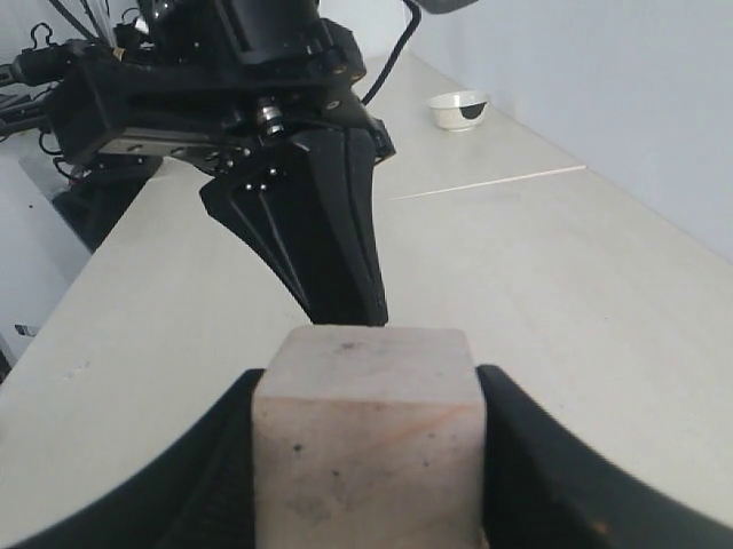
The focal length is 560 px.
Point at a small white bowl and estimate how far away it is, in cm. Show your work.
Position in the image: (459, 111)
Edges: (434, 116), (485, 106)
Span in pixels = √((485 - 434)² + (116 - 106)²) = 52 px
Real span ≈ 9.5 cm
Distance from the camera = focal length · real span / span in pixels = 560 · 9.5 / 52 = 102.3 cm
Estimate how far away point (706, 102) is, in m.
0.555
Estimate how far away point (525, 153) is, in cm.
90.2
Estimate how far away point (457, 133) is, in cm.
105.0
